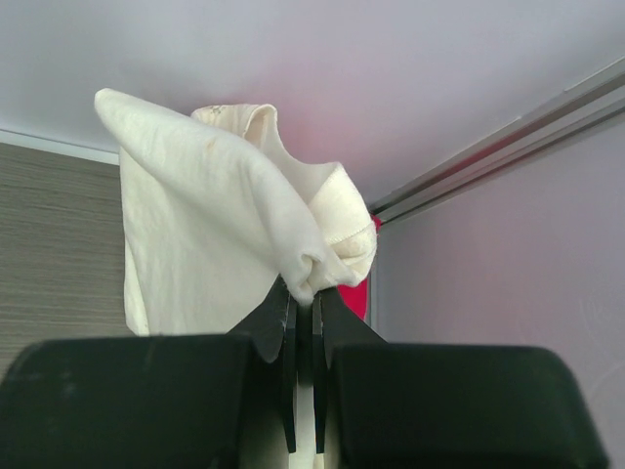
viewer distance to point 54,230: 37.2 cm
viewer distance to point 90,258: 37.9 cm
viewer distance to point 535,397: 3.2 cm
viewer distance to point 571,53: 26.3 cm
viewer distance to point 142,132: 20.8 cm
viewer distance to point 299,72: 29.0 cm
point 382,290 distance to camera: 53.5 cm
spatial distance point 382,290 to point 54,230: 39.6 cm
